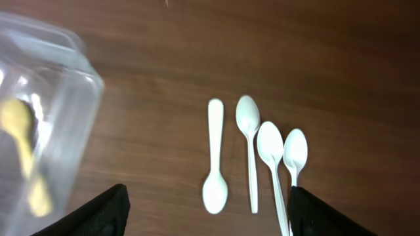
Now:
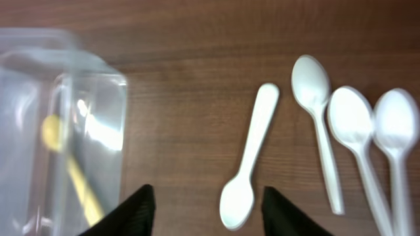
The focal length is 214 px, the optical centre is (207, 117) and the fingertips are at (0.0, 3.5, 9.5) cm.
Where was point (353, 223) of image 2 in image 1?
[264, 220]
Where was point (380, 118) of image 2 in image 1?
[287, 147]
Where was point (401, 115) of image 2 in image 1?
[300, 147]
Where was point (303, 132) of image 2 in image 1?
[239, 150]
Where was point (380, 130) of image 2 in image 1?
[286, 155]
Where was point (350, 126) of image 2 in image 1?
[269, 149]
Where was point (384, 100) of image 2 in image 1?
[290, 135]
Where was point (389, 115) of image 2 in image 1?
[293, 145]
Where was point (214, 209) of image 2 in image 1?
[164, 203]
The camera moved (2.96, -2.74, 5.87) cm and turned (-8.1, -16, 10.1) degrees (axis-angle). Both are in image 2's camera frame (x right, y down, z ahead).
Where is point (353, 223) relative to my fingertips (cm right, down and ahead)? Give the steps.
In image 1: (264, 220)
Lens distortion: small
With the camera's turn undone = (264, 220) rotated by (8.1, 16, -10.1) degrees = (346, 178)
Shift in y = 178 - 223 = -45 px
Pixels from centre = 178 - 117 = 61 px
Depth = (focal length * move down - pixels from centre * move ahead) / shift = (214 * (-2.74) - 61 * 5.87) / (-45) = (-586.36 - 358.07) / (-45) = -944.43 / (-45) = 21.0 cm
Right of the camera ≈ 14.5 cm
Down from the camera ≈ 10.6 cm
Offset = (right, down, depth) - fingertips = (14.5, 10.6, 21.0) - (0.0, 3.5, 9.5) = (14.5, 7.1, 11.5) cm
If I closed now, would that point be between the fingertips? no
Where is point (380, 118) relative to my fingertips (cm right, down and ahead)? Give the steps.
In image 1: (287, 147)
Lens distortion: small
With the camera's turn undone = (287, 147) rotated by (8.1, 16, -10.1) degrees = (367, 96)
Shift in y = 96 - 118 = -22 px
Pixels from centre = 96 - 117 = -21 px
Depth = (focal length * move down - pixels from centre * move ahead) / shift = (214 * (-2.74) - (-21) * 5.87) / (-22) = (-586.36 - (-123.27)) / (-22) = -463.09 / (-22) = 21.0 cm
Right of the camera ≈ 17.2 cm
Down from the camera ≈ 0.2 cm
Offset = (right, down, depth) - fingertips = (17.2, 0.2, 21.0) - (0.0, 3.5, 9.5) = (17.2, -3.3, 11.5) cm
If I closed now, would that point be between the fingertips? no
